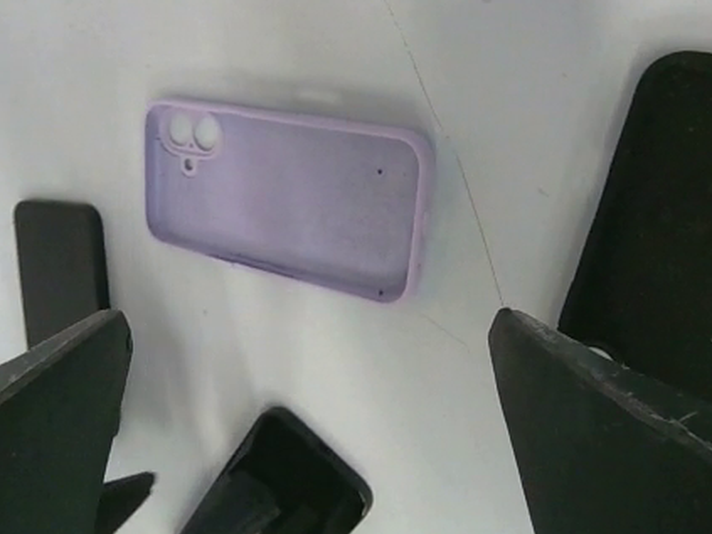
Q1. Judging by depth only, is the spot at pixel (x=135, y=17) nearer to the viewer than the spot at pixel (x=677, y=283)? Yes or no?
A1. no

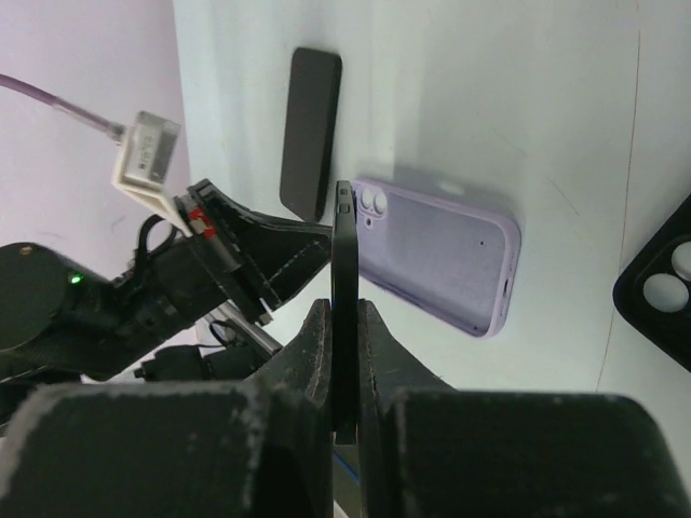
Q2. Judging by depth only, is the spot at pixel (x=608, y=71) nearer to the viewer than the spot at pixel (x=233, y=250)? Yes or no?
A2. yes

